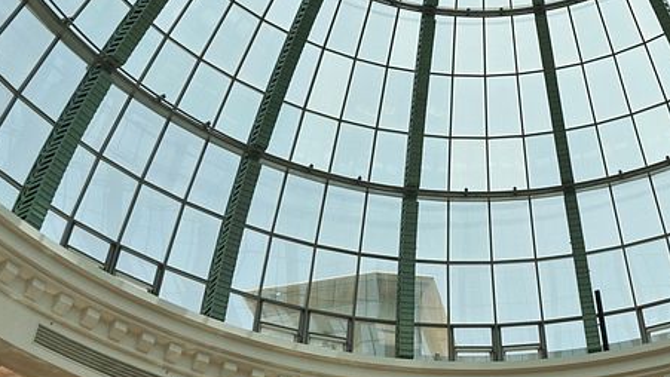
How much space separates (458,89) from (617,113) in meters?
4.65

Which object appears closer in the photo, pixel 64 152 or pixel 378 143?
pixel 64 152

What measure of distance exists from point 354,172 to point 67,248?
315 inches

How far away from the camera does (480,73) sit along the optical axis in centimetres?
2828

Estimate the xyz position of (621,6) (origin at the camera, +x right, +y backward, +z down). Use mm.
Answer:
(7985, -26602, -5076)

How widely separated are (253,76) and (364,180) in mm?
4262

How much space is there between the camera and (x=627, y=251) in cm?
2710

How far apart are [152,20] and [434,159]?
349 inches

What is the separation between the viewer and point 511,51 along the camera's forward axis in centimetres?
2802

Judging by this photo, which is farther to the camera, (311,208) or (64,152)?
(311,208)

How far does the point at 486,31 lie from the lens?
27891 millimetres

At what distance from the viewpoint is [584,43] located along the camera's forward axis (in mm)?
27342

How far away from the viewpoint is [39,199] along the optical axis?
2302 cm

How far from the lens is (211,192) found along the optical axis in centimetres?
2676

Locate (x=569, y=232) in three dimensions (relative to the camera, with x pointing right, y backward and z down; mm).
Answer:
(6607, -27483, 1267)

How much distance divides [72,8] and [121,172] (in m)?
4.16

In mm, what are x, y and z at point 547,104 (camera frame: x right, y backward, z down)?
(6129, -28057, -2409)

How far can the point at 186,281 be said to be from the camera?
2585cm

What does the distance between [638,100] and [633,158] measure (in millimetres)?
1668

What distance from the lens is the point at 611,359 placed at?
24931mm
